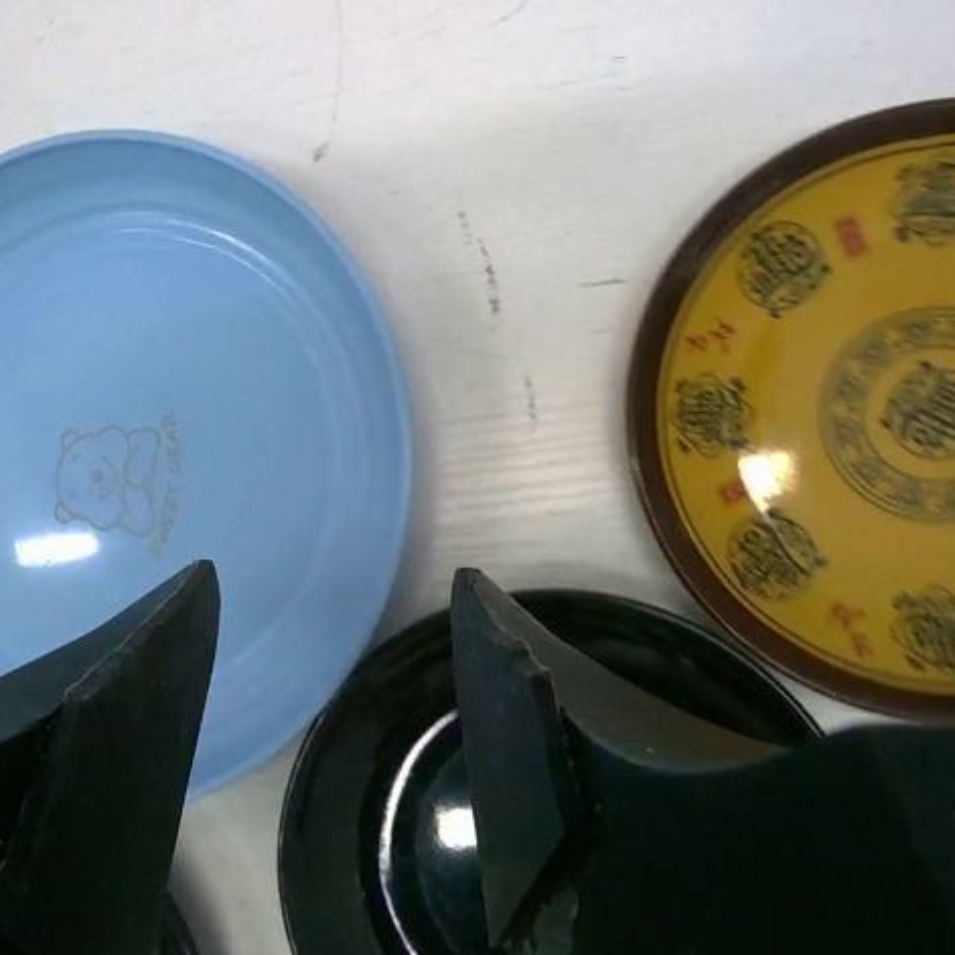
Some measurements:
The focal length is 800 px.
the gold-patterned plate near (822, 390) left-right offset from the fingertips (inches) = right 5
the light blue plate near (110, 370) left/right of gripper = left
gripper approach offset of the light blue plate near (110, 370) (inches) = 4
